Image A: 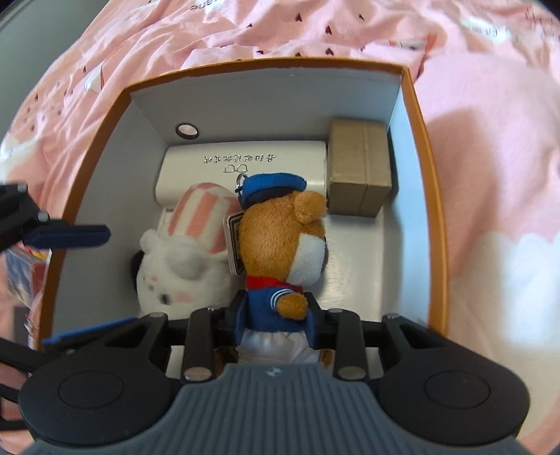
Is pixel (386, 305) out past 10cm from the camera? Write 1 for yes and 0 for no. 1
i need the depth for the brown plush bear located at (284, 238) About 12.7cm from the camera.
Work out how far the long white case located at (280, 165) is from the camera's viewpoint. Its depth is about 21.3cm.
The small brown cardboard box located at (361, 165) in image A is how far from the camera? 17.1cm or so.
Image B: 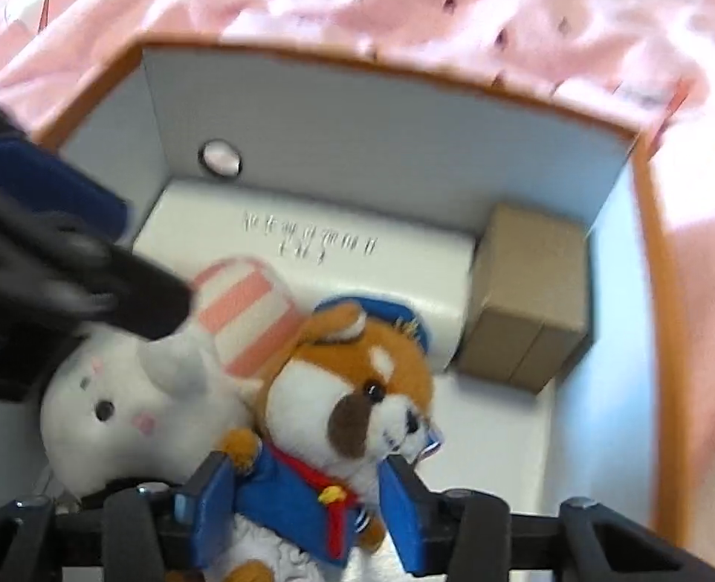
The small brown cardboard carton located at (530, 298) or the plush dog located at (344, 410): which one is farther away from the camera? The small brown cardboard carton is further.
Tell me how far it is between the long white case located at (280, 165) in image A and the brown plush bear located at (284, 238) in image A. Approximately 10.5cm.
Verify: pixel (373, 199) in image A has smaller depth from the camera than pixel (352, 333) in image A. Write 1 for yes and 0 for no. 0
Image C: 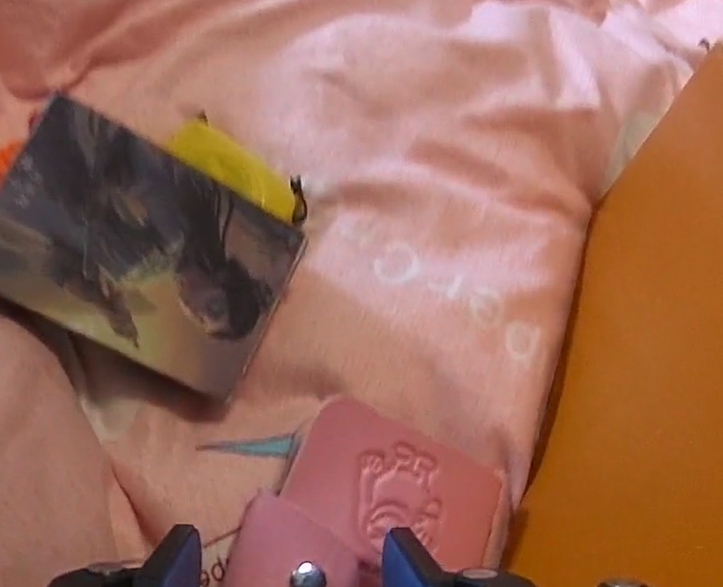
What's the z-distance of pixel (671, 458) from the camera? Its depth is about 13.9cm.
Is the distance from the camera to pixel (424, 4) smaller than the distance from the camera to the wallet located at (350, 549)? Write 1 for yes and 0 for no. 0
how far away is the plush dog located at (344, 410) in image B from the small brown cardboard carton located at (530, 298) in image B Best guess: 8.7cm.
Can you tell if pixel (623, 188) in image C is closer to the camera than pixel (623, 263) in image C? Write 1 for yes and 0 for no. 0
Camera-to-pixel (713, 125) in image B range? Pixel (713, 125) in image B sits about 28.2cm away.
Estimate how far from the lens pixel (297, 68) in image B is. Maybe 21.1cm.
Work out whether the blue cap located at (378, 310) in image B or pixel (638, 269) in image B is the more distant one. The blue cap located at (378, 310) in image B, it's more distant.
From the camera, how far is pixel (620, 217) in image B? 20.1cm, roughly.
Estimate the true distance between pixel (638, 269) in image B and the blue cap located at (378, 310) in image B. Somewhere around 9.6cm.
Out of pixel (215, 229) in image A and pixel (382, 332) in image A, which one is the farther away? Pixel (215, 229) in image A, by depth.
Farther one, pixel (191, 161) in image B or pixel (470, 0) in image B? Pixel (470, 0) in image B is further.
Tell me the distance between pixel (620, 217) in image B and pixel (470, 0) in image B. Close to 28.1cm.
